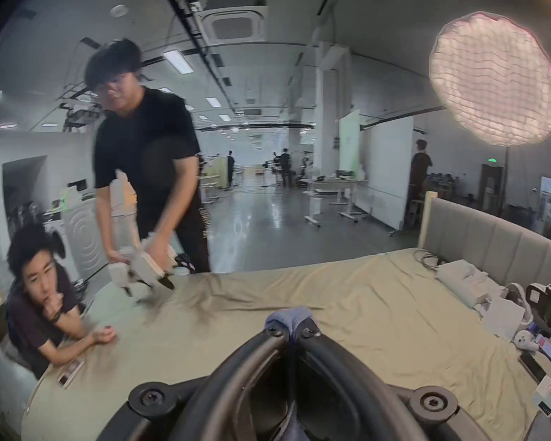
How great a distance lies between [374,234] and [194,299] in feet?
9.026

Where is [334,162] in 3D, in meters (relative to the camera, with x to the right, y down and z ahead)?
(1.753, -1.782, 5.797)

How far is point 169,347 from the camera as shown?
0.511 m

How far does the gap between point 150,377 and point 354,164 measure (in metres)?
4.269

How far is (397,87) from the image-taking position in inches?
214.99

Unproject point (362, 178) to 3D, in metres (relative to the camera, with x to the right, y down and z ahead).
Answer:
(1.670, -0.834, 3.607)

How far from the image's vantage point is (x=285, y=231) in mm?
3086

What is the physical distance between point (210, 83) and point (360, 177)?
6019 millimetres

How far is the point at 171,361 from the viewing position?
45.6 centimetres

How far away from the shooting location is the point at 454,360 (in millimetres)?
333

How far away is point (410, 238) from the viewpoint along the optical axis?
8.221 feet

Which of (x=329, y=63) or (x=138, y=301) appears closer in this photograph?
(x=138, y=301)

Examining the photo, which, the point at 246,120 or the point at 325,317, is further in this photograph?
the point at 246,120

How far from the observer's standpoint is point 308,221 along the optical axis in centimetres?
352.5

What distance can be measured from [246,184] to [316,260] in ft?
17.066

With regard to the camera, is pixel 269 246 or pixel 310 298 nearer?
pixel 310 298

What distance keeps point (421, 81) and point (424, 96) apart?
1.954 ft

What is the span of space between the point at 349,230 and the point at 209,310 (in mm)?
2699

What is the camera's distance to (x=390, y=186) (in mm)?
2908

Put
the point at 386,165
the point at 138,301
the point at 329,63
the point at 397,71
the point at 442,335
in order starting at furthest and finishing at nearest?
1. the point at 397,71
2. the point at 329,63
3. the point at 386,165
4. the point at 138,301
5. the point at 442,335

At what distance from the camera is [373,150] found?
11.174ft

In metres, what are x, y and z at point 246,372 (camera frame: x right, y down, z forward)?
(-0.012, 0.055, 0.059)

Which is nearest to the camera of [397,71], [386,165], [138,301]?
[138,301]
